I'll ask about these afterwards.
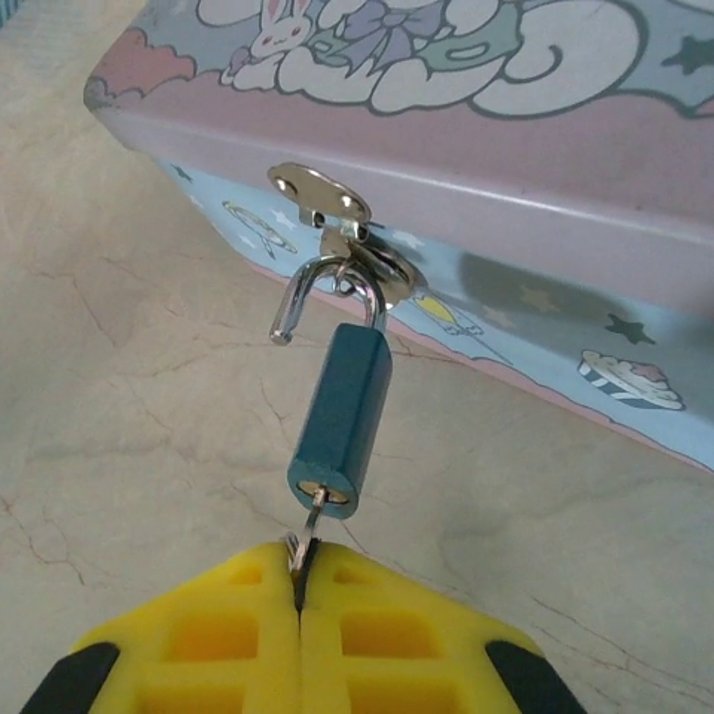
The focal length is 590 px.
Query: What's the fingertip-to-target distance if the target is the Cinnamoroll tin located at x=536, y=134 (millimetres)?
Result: 72
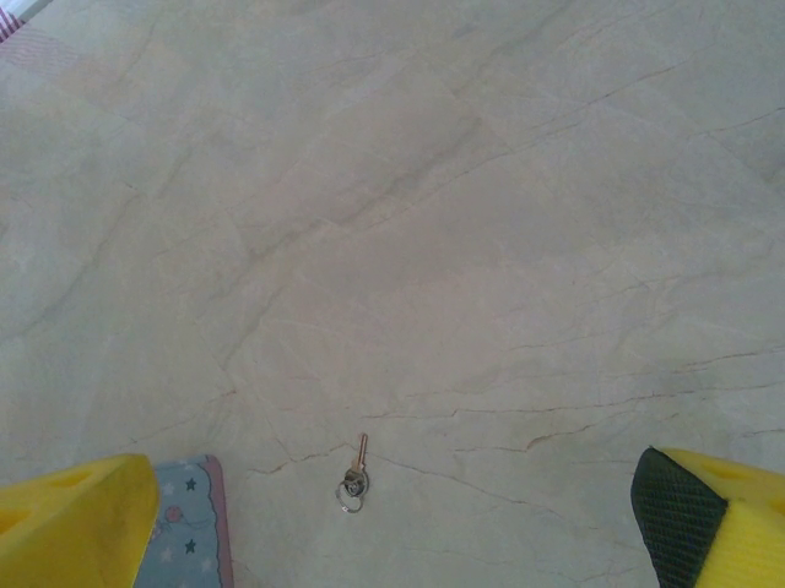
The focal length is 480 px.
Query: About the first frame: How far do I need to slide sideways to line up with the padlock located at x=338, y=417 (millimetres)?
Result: right: 5
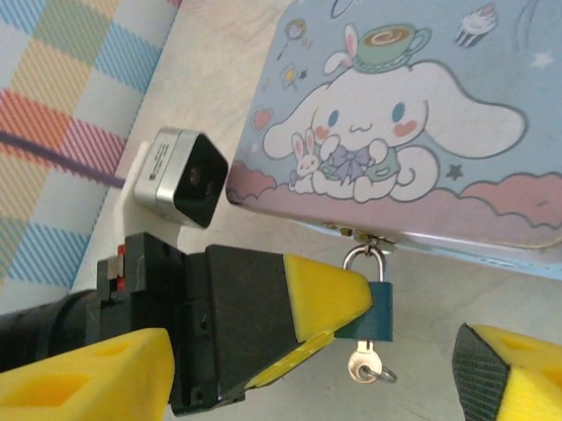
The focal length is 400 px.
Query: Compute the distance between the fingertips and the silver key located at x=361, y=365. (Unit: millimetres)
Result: 77
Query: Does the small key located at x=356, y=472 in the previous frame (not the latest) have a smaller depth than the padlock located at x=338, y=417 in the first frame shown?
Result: No
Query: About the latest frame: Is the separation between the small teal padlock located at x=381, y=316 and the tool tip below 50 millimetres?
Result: No
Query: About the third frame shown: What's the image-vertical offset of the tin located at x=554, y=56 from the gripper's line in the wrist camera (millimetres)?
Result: up: 59
